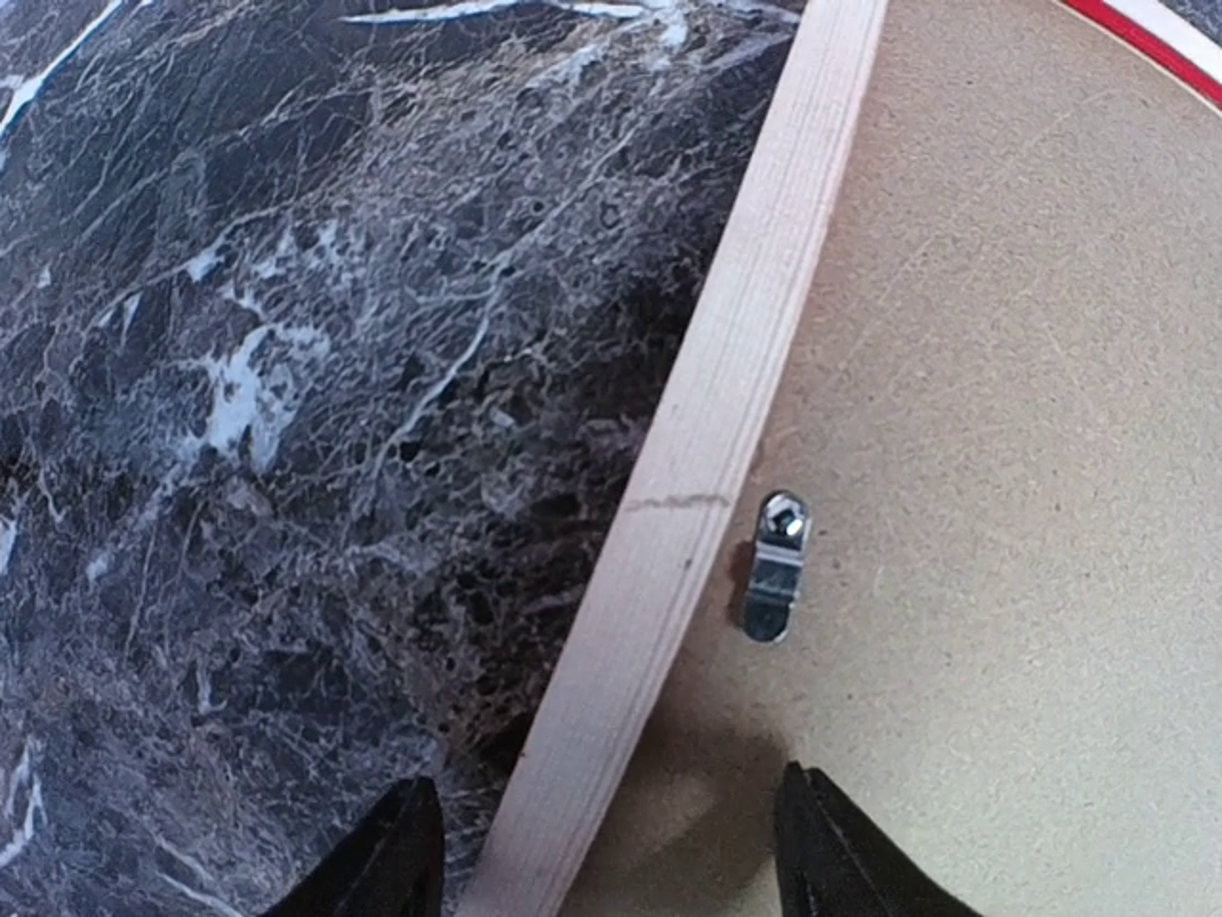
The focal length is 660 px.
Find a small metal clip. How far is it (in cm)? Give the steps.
Location: (783, 526)
Edges: (764, 640), (788, 493)
Span in the image = sqrt((788 - 764)**2 + (640 - 493)**2) = 149 px
True span ~ 2.3 cm
Depth = focal length * true span / span in the image = 660 * 2.3 / 149 = 10.2 cm
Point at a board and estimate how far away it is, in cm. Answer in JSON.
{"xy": [995, 428], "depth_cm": 9.6}
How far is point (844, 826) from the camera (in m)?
0.071
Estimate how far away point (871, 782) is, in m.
0.094
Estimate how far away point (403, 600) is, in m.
0.114
